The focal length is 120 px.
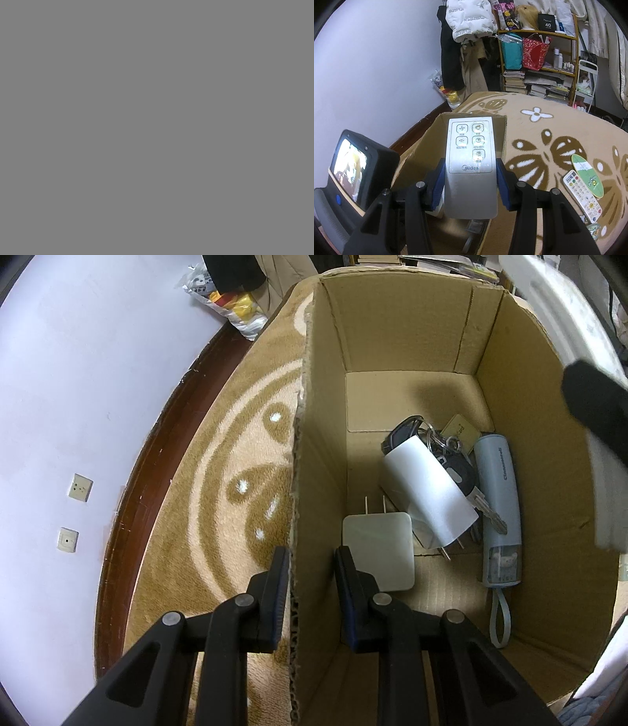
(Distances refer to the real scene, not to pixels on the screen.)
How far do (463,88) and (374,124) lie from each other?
0.86 meters

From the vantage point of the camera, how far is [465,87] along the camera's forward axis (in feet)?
3.57

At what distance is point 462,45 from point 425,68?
409mm

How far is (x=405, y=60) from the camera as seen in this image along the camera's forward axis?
80.5cm

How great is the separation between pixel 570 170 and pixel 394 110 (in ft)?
3.83

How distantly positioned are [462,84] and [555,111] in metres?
0.87

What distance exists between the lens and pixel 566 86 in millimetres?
789

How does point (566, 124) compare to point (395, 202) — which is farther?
point (566, 124)

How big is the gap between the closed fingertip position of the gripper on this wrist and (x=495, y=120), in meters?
0.12

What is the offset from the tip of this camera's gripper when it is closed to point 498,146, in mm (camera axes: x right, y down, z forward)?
(63, 2, 142)

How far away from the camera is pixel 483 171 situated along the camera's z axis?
0.10 meters

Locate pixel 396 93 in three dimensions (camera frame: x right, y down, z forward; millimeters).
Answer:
(-637, -311, 865)

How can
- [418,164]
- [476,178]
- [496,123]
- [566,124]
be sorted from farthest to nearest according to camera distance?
[566,124] > [496,123] > [418,164] > [476,178]

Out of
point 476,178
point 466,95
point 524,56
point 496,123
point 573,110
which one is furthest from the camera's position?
point 466,95

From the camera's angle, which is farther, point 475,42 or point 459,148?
point 475,42

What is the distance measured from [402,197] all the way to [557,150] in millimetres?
321

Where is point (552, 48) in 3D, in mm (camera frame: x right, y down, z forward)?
(718, -715, 700)

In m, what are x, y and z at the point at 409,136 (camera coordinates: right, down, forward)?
(-0.598, 0.061, 1.071)

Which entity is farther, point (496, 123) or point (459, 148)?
point (496, 123)

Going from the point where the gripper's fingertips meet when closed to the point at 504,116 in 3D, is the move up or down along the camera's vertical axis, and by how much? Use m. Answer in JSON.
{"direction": "up", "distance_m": 0.061}

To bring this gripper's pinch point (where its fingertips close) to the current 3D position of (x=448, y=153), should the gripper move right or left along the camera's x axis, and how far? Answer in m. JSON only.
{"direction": "left", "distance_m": 0.024}

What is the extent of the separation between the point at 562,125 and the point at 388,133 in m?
1.19

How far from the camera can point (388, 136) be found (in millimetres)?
909

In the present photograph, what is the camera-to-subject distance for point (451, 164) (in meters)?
0.11

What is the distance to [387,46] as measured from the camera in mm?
626

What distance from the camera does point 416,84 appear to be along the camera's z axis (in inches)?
38.49

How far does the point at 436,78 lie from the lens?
1018 millimetres
